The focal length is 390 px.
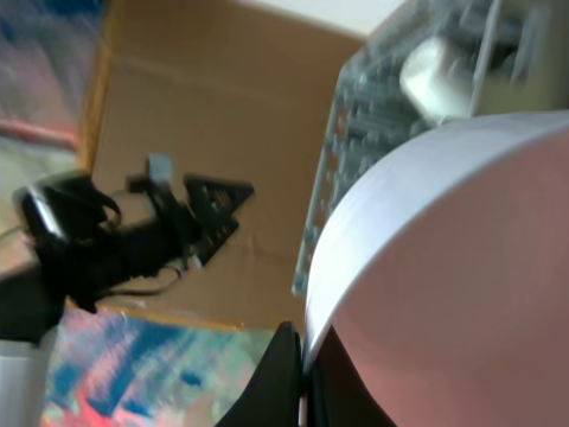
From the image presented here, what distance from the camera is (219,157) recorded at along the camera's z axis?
96.7 centimetres

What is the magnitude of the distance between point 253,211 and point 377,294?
0.867 meters

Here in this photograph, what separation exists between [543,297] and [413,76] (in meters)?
0.301

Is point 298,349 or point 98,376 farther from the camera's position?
point 98,376

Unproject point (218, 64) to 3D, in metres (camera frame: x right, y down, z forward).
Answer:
(-0.160, -0.365, 0.947)

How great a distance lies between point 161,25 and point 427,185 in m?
1.009

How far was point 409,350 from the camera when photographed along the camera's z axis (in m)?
0.138

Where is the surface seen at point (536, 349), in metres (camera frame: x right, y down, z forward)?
(0.092, 0.050, 0.136)

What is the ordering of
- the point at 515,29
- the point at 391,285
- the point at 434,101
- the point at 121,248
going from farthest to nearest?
the point at 121,248, the point at 434,101, the point at 515,29, the point at 391,285

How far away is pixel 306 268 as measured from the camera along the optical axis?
0.778 meters

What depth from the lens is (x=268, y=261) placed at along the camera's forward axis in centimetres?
100.4

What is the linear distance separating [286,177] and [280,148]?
0.074 m

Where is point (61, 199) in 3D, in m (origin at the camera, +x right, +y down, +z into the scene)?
(-0.214, -0.013, 0.375)

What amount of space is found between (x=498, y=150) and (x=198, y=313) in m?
0.996

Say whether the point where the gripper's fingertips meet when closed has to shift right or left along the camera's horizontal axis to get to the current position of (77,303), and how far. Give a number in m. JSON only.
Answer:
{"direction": "left", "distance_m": 0.208}

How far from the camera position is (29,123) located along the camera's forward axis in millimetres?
1007

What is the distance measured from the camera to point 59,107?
1.015m

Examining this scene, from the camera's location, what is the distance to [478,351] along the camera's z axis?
141 mm

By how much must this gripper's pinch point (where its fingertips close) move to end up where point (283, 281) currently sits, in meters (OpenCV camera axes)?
(-0.003, 0.144, 0.919)

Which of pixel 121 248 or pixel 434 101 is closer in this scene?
pixel 434 101

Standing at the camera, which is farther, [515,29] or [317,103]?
[317,103]

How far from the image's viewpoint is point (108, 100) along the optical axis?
3.025 ft

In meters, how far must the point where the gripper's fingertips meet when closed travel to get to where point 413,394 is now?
0.065

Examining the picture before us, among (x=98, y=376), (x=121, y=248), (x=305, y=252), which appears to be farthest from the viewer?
(x=98, y=376)

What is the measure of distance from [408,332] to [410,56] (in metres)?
0.345

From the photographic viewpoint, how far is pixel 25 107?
1.002 meters

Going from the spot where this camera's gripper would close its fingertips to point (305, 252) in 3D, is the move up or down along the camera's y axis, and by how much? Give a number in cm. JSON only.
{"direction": "down", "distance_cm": 4.4}
